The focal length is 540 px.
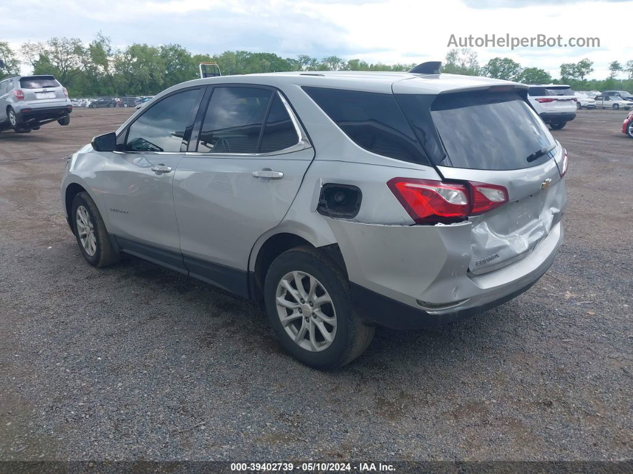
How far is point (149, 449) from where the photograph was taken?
277cm

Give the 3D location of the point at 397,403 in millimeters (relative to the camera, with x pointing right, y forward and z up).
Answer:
(470, 3129, -970)

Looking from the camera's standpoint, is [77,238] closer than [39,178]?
Yes

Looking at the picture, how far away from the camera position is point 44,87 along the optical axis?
18.5 metres

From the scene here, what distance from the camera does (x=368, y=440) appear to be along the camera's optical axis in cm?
281

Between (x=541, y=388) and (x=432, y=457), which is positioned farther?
(x=541, y=388)

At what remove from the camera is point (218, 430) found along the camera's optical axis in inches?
115

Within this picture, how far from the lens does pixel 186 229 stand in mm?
4160

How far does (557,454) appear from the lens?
2.66m

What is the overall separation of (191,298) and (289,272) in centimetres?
164

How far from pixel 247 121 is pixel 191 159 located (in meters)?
0.58

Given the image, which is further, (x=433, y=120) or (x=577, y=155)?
(x=577, y=155)

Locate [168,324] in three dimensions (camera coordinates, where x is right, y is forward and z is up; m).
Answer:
(-1.16, 4.23, -0.68)

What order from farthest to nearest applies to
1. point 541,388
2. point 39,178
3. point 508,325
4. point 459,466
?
point 39,178 → point 508,325 → point 541,388 → point 459,466

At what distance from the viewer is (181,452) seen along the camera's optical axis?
274 cm

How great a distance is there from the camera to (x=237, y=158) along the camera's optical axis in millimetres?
3738

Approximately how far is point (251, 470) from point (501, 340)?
207 cm

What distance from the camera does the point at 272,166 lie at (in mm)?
3492

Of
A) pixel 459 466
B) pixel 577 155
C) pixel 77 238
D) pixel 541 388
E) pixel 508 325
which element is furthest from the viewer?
pixel 577 155

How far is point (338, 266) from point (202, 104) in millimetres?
1853

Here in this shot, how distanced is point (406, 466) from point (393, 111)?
1.88m

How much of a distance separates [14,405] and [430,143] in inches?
111

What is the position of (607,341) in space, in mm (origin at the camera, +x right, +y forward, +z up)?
(2018, 3744, -730)
